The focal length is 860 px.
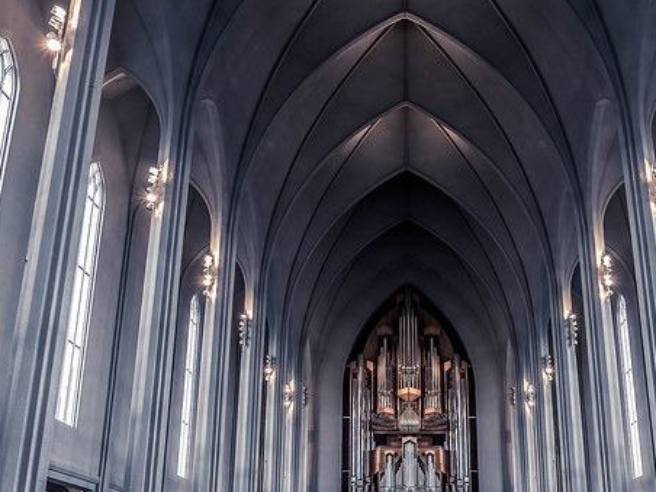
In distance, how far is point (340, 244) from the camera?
1247 inches

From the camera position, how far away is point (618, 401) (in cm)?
1818

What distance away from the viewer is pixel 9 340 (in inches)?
608

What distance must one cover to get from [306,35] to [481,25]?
406 cm

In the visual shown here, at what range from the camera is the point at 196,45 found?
54.1 ft

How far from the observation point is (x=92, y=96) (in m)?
11.6

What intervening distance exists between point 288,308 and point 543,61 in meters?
14.1

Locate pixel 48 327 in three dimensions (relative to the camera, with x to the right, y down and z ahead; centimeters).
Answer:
(-328, 95, 1075)

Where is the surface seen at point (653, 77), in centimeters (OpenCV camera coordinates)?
(600, -310, 1517)

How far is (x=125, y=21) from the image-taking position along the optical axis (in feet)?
52.1

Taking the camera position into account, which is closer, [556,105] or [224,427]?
[556,105]

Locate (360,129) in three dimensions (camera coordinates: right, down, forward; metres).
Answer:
(0.97, -3.33, 24.50)

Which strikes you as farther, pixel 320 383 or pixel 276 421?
pixel 320 383

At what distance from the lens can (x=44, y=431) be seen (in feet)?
34.3

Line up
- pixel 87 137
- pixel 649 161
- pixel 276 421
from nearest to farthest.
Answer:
pixel 87 137, pixel 649 161, pixel 276 421

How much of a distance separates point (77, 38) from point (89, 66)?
0.38m

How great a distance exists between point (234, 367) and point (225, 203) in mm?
11897

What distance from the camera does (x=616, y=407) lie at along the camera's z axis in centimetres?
1816

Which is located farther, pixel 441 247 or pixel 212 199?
pixel 441 247

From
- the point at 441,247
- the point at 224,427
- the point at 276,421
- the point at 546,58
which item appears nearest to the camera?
the point at 546,58

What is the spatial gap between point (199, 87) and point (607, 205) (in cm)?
1034

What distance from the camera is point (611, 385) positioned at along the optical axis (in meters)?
18.2

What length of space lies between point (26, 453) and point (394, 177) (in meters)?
20.9
